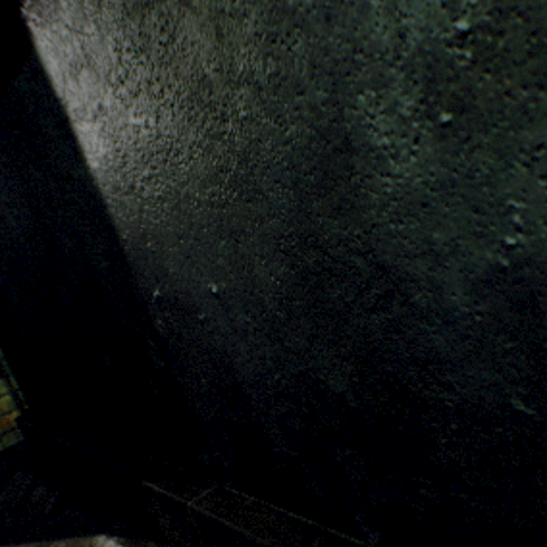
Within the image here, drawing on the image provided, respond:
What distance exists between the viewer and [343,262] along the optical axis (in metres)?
0.94

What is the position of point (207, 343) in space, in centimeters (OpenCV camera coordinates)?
(-15, 17, 138)

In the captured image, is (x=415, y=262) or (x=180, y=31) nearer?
(x=415, y=262)

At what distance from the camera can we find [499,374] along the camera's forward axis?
781 millimetres

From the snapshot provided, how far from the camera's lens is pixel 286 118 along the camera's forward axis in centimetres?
94

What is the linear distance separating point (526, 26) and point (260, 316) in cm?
67

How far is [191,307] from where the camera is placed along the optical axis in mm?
1379

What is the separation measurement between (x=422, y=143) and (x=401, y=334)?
27 centimetres

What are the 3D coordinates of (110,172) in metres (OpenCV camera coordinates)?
(-0.37, -0.21, 1.45)

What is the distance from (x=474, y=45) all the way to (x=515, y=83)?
0.20 ft

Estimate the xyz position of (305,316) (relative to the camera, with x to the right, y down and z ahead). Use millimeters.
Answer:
(54, 82, 1062)

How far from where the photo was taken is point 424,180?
781mm

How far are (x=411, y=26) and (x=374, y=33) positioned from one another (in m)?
0.05

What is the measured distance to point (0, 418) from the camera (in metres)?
3.17

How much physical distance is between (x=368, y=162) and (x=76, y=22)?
78 centimetres

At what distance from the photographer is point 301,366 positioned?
1.12m

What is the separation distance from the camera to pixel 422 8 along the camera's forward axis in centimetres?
72

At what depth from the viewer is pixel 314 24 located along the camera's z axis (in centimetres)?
84

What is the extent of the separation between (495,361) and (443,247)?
159mm
